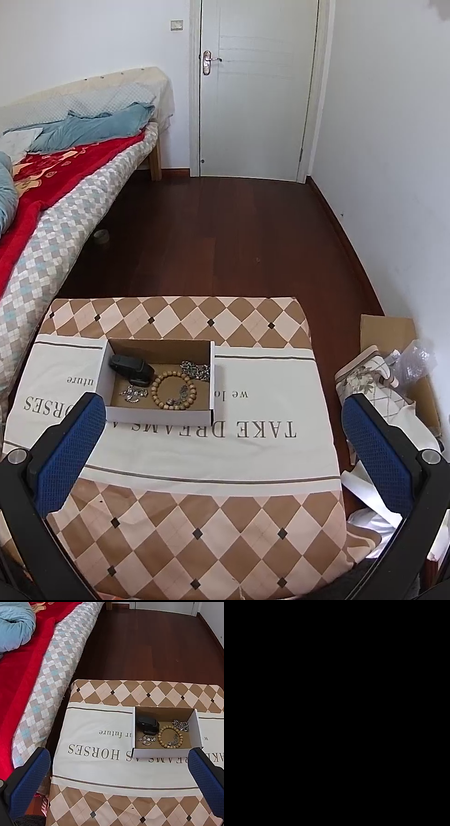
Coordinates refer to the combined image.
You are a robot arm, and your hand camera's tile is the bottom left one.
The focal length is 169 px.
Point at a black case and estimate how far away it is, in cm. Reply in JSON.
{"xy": [146, 725], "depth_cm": 45.0}
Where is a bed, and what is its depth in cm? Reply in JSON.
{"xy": [13, 667], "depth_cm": 59.6}
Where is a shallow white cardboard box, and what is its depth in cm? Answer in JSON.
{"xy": [166, 752], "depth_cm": 39.3}
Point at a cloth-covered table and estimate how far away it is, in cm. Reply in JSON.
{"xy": [106, 776], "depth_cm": 40.2}
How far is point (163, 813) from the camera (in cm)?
33.7
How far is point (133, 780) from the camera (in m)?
0.395
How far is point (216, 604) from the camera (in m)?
1.428
